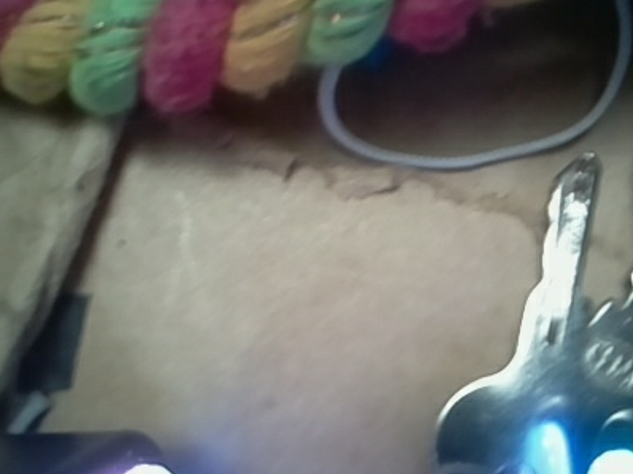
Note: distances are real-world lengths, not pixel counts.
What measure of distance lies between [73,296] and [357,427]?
43mm

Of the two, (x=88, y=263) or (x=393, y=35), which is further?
(x=88, y=263)

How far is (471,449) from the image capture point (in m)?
0.067

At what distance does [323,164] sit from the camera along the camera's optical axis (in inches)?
2.98

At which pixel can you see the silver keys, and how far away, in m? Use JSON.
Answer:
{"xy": [597, 331], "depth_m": 0.067}

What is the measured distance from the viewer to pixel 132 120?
79mm

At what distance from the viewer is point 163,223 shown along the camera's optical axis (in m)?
0.076

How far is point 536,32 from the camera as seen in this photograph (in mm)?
76

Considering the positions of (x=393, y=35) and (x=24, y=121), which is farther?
(x=24, y=121)

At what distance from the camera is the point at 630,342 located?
0.066 metres

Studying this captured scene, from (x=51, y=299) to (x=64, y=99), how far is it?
0.092 ft

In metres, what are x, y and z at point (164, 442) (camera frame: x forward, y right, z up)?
(0.071, -0.021, -0.028)

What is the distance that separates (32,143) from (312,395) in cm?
5.4

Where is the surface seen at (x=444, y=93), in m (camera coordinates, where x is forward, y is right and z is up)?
(0.076, 0.018, 0.021)

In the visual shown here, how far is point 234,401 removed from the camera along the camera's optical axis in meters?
0.071

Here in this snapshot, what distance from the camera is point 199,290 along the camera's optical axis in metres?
0.074
